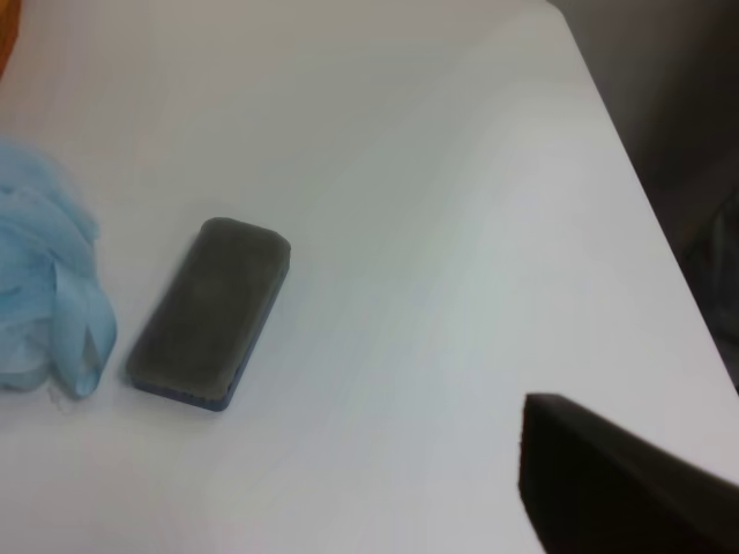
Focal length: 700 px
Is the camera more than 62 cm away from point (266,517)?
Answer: No.
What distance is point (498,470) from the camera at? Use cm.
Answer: Approximately 38.1 cm.
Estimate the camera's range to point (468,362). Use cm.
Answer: Approximately 42.5 cm.
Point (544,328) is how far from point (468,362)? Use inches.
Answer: Approximately 2.3 in.
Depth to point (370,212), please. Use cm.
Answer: Approximately 50.0 cm.
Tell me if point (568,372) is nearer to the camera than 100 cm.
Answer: Yes.
